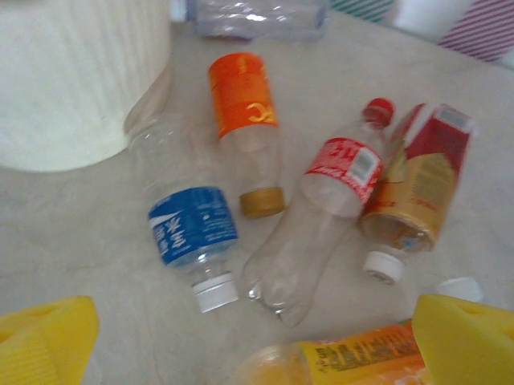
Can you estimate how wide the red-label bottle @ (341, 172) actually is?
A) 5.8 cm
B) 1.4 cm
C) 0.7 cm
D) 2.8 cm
A
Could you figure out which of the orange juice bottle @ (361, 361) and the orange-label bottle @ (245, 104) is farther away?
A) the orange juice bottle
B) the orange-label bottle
B
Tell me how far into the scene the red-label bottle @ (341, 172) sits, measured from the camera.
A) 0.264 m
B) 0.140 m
A
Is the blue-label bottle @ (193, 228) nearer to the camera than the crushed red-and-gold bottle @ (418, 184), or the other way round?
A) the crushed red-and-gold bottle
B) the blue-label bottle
B
